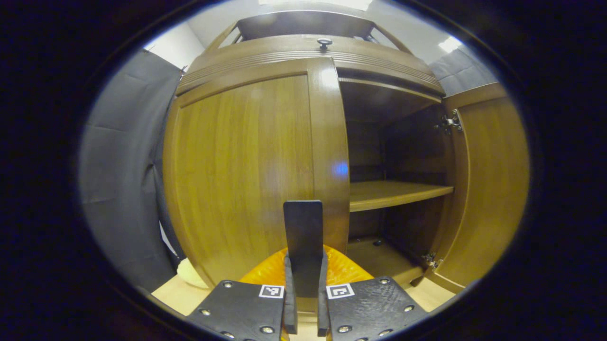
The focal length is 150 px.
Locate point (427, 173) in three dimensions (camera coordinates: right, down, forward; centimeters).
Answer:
(33.3, 0.3, 30.6)

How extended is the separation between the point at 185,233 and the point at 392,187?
17.77 inches

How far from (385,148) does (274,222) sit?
1.777ft

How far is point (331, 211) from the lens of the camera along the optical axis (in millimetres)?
150

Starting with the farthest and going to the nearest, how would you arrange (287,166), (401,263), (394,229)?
(394,229)
(401,263)
(287,166)

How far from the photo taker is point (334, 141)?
0.147m

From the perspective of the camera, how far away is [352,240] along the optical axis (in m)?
0.562

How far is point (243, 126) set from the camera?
0.527ft

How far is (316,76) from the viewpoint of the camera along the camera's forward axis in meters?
0.144

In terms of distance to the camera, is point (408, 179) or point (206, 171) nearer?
point (206, 171)

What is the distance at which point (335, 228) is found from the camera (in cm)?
15.0

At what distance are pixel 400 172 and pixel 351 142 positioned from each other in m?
0.218

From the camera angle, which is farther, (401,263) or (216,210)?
(401,263)

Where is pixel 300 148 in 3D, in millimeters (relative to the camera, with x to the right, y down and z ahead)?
(-2, -28, 153)

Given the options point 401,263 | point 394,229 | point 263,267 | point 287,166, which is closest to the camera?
point 263,267

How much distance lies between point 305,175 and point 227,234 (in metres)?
0.141

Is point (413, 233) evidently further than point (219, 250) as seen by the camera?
Yes

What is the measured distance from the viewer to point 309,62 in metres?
0.143

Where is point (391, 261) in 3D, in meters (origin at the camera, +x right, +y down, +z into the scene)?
(0.292, 0.335, 0.356)

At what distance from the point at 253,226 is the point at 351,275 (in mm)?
126

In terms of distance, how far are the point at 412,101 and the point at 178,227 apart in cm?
55.3

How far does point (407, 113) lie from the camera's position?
1.059ft

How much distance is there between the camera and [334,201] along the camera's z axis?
0.490 ft
